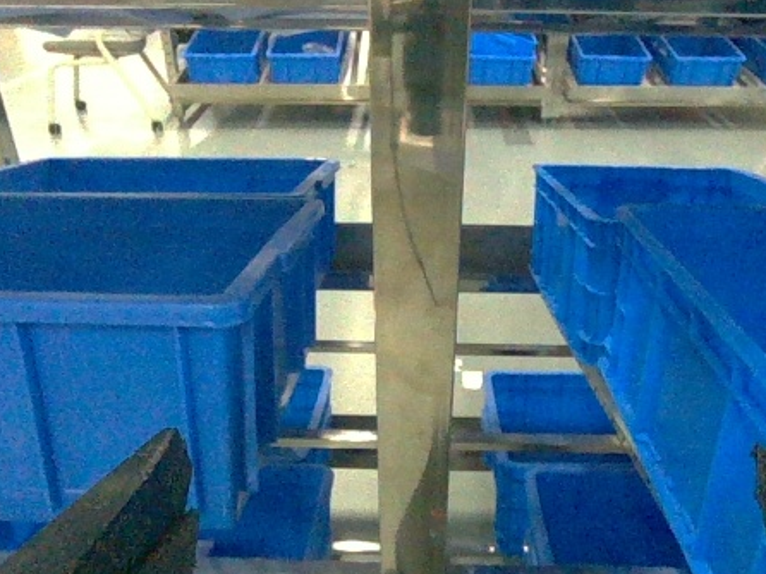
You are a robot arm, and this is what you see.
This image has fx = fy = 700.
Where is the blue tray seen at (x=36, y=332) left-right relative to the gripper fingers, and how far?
240 millimetres left
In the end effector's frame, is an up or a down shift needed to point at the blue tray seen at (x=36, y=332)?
down
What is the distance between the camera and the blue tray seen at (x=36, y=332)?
420 millimetres
